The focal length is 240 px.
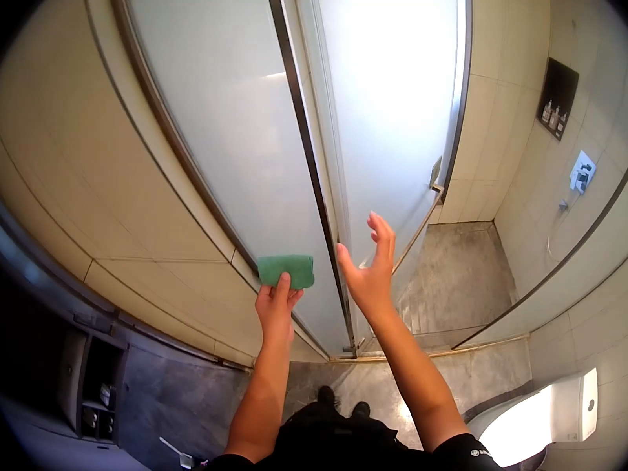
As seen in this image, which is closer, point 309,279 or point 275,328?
point 275,328

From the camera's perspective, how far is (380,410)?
3.769ft

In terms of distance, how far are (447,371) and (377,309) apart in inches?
53.02

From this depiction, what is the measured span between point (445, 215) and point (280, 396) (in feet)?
6.076

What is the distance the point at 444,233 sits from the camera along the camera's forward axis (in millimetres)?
1808

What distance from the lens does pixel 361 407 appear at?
1138 mm

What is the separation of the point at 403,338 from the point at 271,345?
215 millimetres

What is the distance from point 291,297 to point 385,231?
0.720 ft

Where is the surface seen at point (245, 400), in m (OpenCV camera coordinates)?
(-0.126, 0.294, 0.346)

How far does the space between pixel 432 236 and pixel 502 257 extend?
64.3cm

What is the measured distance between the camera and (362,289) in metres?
0.347

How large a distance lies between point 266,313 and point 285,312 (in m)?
0.035

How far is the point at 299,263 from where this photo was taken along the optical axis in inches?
16.23

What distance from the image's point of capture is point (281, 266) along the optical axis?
0.416 metres

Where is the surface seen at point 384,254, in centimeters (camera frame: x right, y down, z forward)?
(10.2, 2.7, 34.2)

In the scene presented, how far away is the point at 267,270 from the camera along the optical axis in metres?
0.413

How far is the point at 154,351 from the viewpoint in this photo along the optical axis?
135.2 cm

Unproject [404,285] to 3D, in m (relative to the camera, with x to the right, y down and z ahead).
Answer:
(0.615, 0.342, 1.546)

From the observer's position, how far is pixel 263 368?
0.349m
